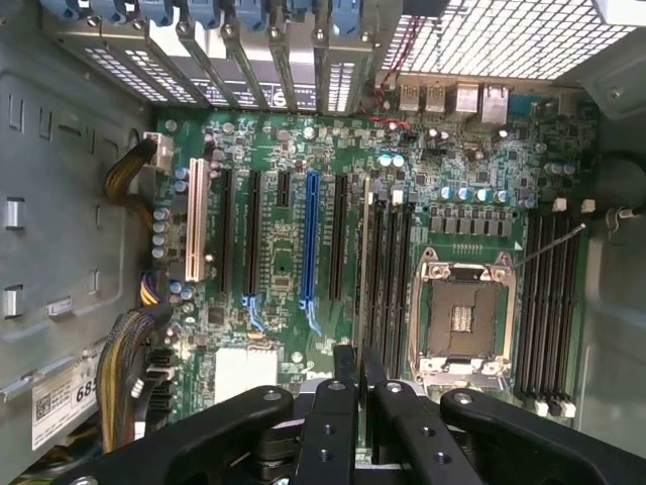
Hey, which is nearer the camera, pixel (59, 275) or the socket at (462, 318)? Pixel (59, 275) is closer.
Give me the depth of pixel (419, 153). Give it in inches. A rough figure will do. It's 11 in away.
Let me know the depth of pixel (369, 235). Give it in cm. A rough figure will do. That's 29 cm.
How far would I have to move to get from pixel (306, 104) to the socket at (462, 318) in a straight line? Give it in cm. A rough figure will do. The distance is about 19 cm.
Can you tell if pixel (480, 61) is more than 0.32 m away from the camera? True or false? false
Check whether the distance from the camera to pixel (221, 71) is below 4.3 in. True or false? false
